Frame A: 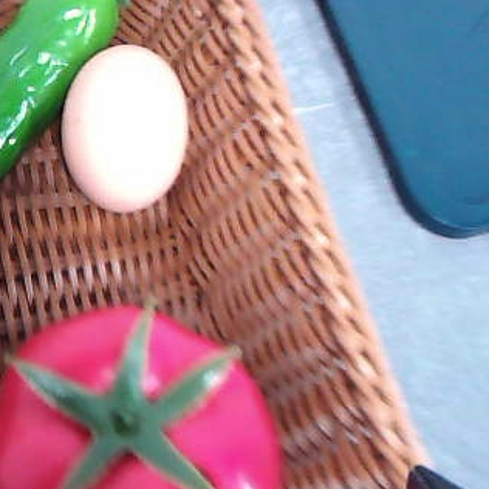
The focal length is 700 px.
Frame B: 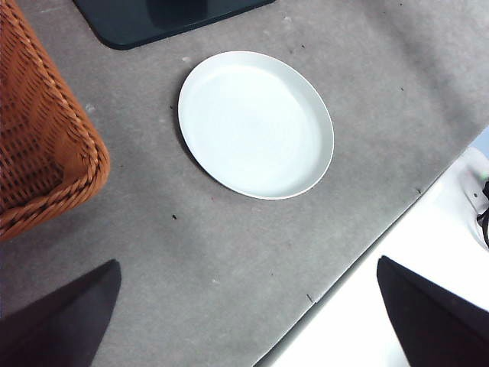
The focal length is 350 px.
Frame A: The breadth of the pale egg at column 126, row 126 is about 4 cm.
